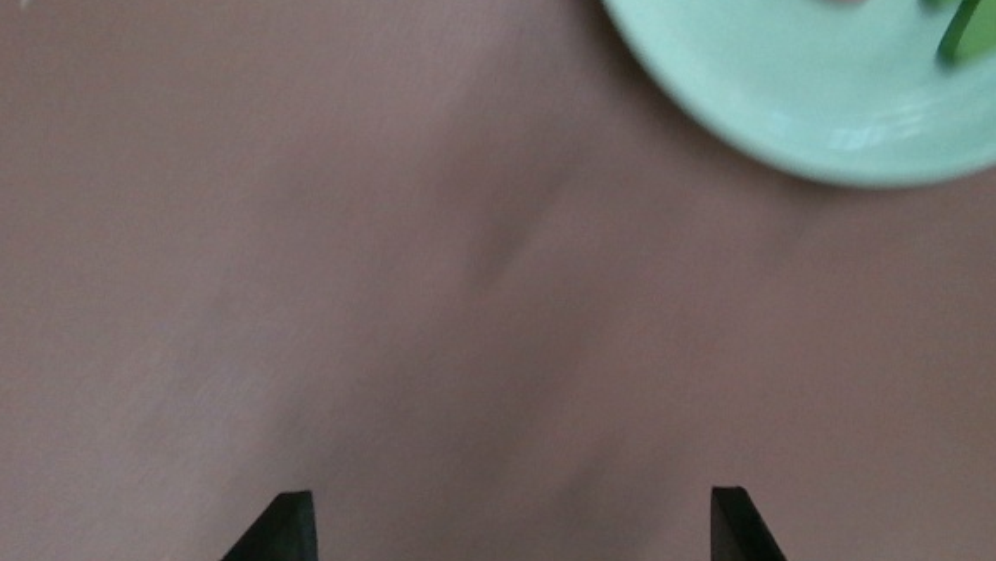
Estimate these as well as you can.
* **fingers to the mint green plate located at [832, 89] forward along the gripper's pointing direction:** 0.059 m.
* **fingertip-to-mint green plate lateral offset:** 0.099 m to the right.
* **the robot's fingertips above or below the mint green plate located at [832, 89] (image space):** Below.
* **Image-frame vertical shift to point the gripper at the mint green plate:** Up.
